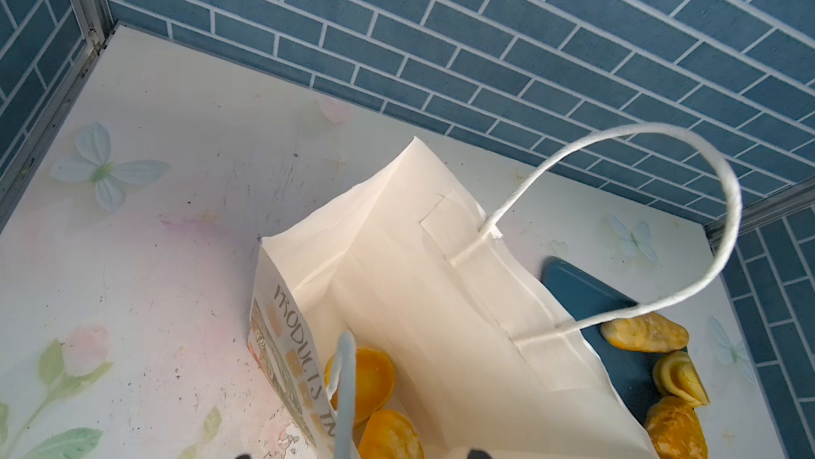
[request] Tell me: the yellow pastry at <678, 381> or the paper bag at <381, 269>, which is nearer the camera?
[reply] paper bag
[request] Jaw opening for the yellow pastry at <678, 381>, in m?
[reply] 0.06
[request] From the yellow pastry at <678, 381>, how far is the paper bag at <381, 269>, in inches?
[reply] 20
